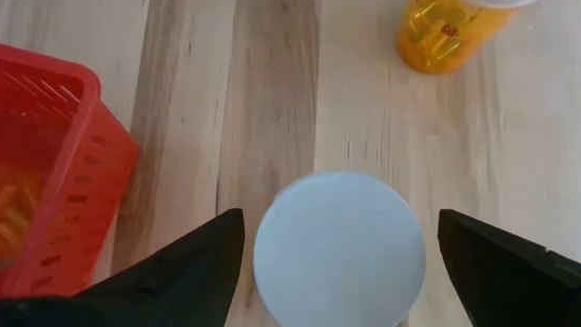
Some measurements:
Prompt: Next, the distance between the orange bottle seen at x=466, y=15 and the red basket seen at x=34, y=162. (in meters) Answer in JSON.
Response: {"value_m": 0.191}

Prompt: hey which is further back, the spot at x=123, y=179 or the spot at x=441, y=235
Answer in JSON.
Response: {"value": "spot at x=123, y=179"}

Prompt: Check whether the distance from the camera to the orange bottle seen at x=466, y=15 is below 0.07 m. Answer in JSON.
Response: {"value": false}

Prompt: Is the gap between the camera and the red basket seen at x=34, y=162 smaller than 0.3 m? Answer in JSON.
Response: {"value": true}

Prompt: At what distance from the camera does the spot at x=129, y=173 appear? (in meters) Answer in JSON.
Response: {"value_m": 0.158}

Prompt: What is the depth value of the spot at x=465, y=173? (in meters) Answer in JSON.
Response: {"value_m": 0.153}

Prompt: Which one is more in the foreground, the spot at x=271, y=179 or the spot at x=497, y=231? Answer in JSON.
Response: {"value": "spot at x=497, y=231"}

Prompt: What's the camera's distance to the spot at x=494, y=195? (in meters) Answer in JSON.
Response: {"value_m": 0.150}

